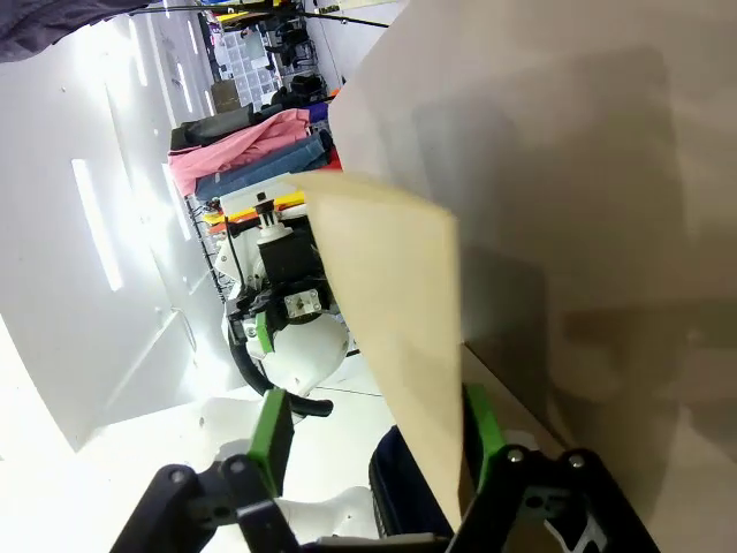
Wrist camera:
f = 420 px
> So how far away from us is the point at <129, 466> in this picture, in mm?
approximately 1704 millimetres
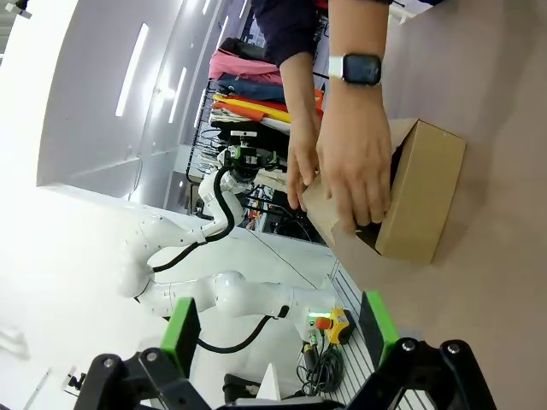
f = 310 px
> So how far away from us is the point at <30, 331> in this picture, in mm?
approximately 1907 millimetres
